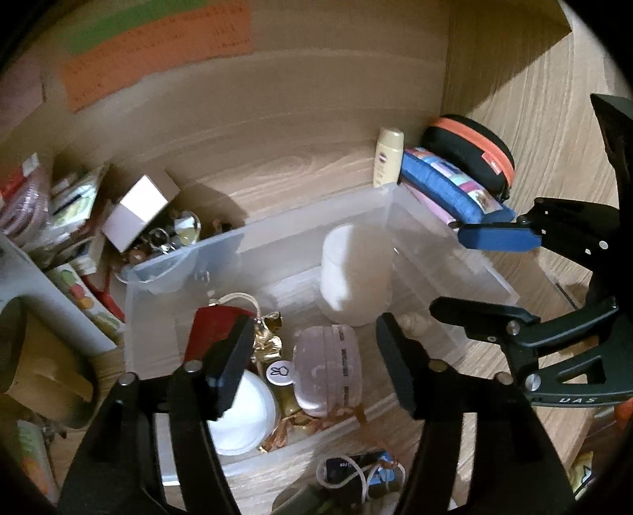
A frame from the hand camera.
Check whether the distance from the camera to the spot at (173, 127) is below 9.7 cm. Write 1 for yes and 0 for no. 0
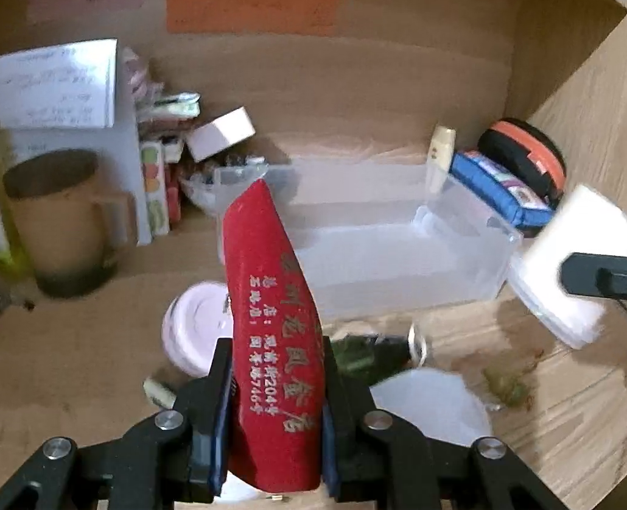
Check whether the distance from the camera to the spot at (312, 173) is below 90 cm. Write 1 for yes and 0 for no. 1
